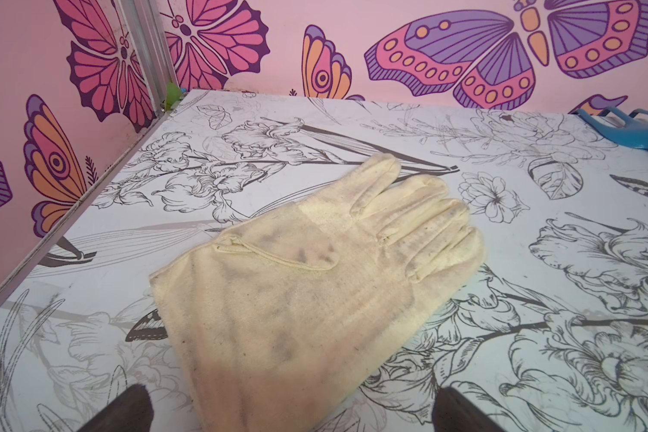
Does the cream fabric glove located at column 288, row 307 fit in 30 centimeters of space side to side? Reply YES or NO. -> YES
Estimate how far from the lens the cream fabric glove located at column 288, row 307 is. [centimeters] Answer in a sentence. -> The distance from the camera to the cream fabric glove located at column 288, row 307 is 18.7 centimeters.
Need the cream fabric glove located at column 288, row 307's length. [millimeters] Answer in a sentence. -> Measured end to end, the cream fabric glove located at column 288, row 307 is approximately 219 millimeters.
